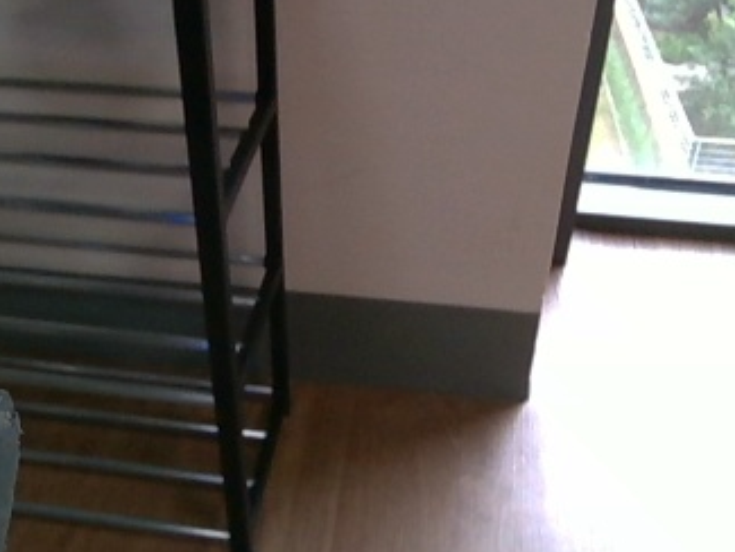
> camera to pixel 444,505 distance pls
Measure in inches. Just the number.
32
> Give the depth of the shoe rack near 211,238 relative to the camera. Measure in inches. Just the number.
21
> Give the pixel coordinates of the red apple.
Not found
